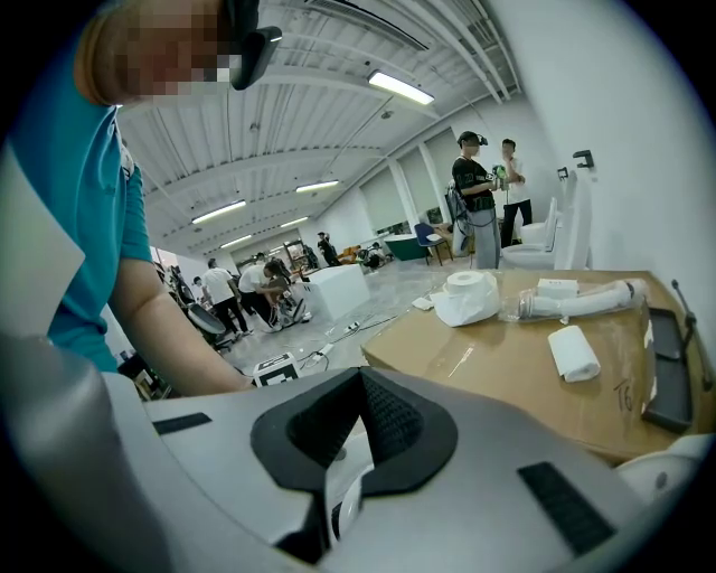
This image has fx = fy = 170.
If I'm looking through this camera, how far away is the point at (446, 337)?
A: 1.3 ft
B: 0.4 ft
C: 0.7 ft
A
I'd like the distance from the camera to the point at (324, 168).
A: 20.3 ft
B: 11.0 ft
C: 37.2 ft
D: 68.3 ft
B
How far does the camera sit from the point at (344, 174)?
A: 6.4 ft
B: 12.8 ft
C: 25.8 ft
B
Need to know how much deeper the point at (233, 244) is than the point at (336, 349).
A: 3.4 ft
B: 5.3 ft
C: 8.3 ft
C
